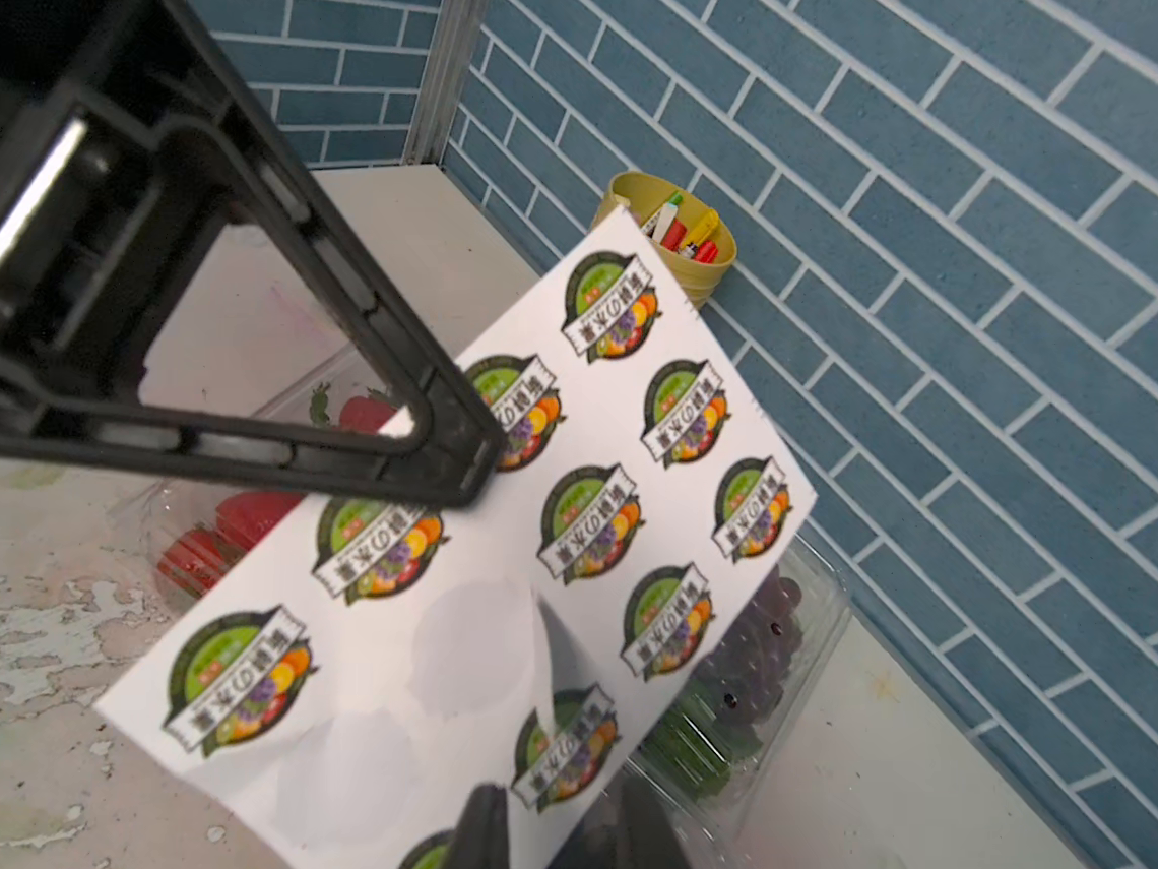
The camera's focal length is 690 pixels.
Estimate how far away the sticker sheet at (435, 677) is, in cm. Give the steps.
Actual size ≈ 11.9 cm
Edges: (266, 840), (743, 383)
Size in pixels = sqrt((743 - 266)^2 + (840 - 383)^2) = 661 px
Depth = focal length * actual size / size in pixels = 690 * 11.9 / 661 = 12.4 cm
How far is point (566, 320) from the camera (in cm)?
14.5
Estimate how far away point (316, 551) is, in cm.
12.3
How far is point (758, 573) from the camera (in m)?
0.14
